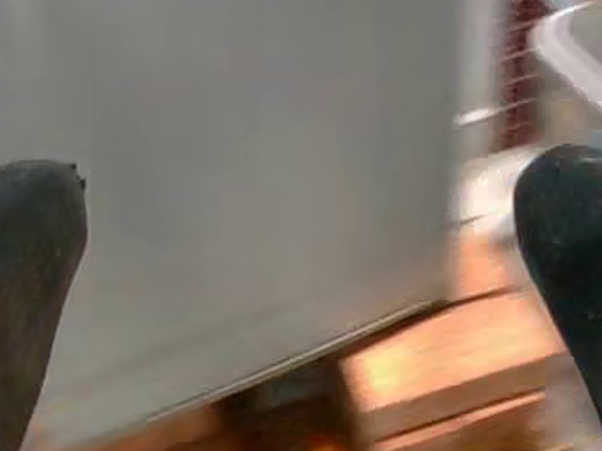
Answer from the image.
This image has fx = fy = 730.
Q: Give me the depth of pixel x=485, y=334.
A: 796 mm
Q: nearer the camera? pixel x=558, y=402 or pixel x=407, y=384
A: Pixel x=407, y=384
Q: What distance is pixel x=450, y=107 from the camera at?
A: 592 mm
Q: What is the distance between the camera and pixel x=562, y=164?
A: 98 mm
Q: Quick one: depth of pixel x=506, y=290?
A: 829 mm
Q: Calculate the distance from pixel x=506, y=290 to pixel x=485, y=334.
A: 65 mm
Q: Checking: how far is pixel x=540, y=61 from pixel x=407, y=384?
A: 386 mm
